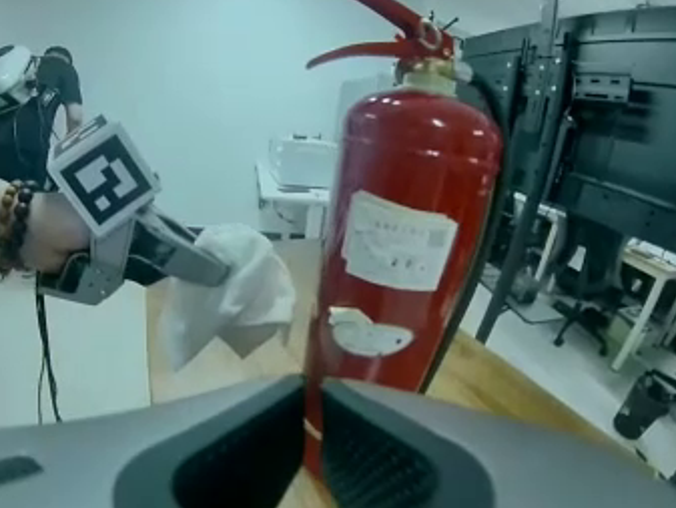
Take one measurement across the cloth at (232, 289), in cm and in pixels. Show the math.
Actual span ≈ 14.2 cm
Edge pixels: (164, 304), (290, 278)
Apparent span = sqrt((290 - 164)^2 + (304 - 278)^2) = 129 px
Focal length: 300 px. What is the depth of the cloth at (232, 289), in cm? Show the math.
Distance = focal length * actual span / apparent span = 300 * 14.2 / 129 = 33.0 cm
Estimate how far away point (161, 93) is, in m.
2.092
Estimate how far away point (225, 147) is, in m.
2.328
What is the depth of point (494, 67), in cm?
111.8
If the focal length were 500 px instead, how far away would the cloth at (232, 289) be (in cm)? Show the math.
Distance = focal length * actual span / apparent span = 500 * 14.2 / 129 = 55.0 cm
